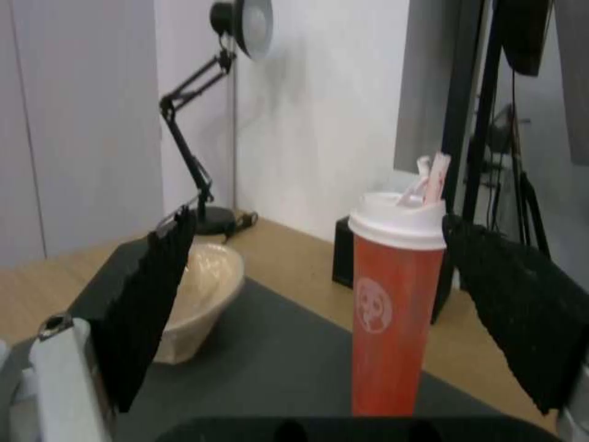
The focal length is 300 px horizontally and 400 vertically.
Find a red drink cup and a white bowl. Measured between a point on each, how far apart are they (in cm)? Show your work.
Red drink cup: pixel (399, 244), depth ≈ 23.6 cm
White bowl: pixel (211, 283), depth ≈ 48.7 cm
Gap in the image plane ≈ 22.8 cm
Depth gap = 48.7 - 23.6 = 25.1 cm
Straight-line distance = √(gap in the image plane² + depth gap²) = √(22.8² + 25.1²) = 33.9 cm
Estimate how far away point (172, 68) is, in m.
1.091
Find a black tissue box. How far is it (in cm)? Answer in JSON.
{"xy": [342, 275], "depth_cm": 59.1}
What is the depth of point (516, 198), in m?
2.003
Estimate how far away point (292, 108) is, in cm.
82.6
